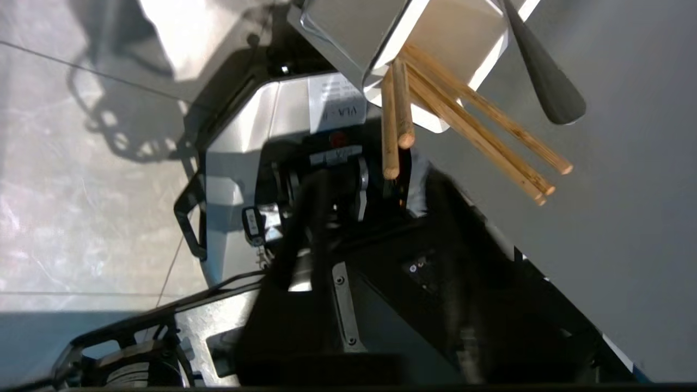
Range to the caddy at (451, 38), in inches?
Roughly 9.4 in.

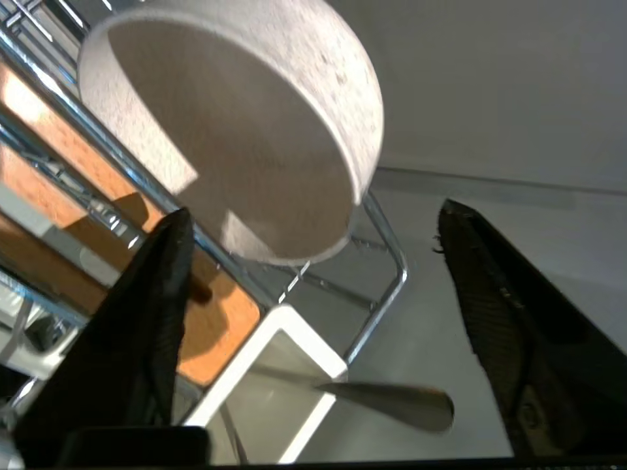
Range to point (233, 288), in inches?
Roughly 6.6 in.

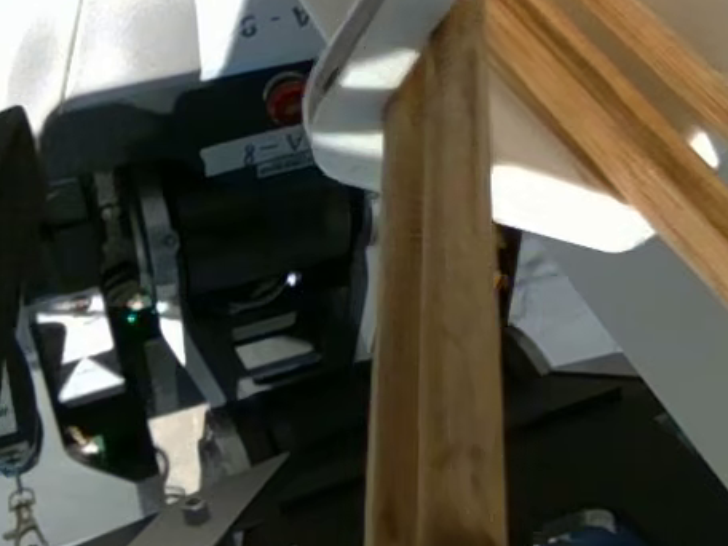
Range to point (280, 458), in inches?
Roughly 17.9 in.

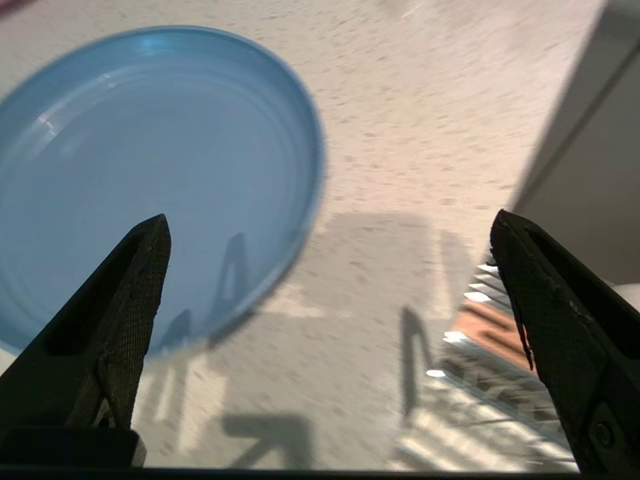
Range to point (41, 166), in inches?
Roughly 10.4 in.

